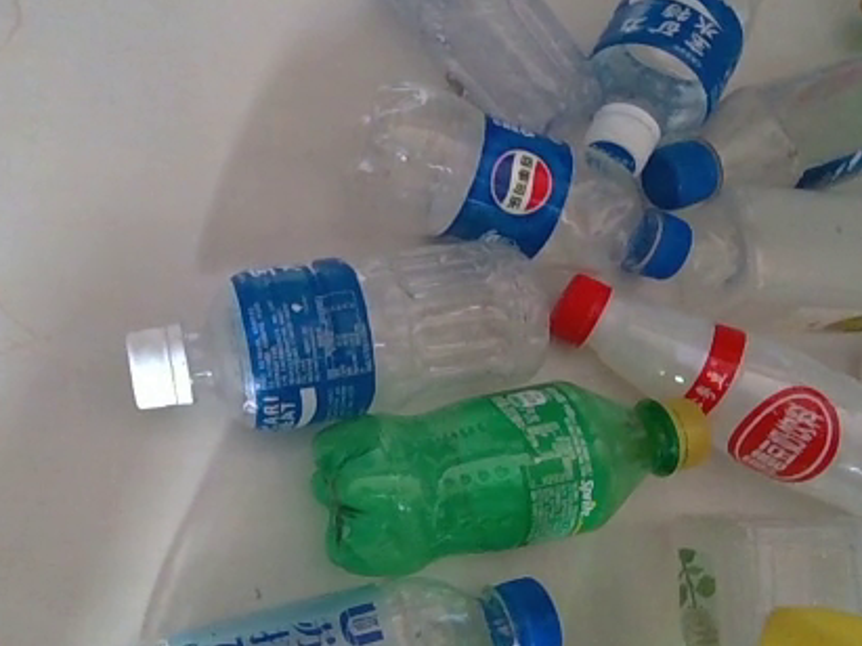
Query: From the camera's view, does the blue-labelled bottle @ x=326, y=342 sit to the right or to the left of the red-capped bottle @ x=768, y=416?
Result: left
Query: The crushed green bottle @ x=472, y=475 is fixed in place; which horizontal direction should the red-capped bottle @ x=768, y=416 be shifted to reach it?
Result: left
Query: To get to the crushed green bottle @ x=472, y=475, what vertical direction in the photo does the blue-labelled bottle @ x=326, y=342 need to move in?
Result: down
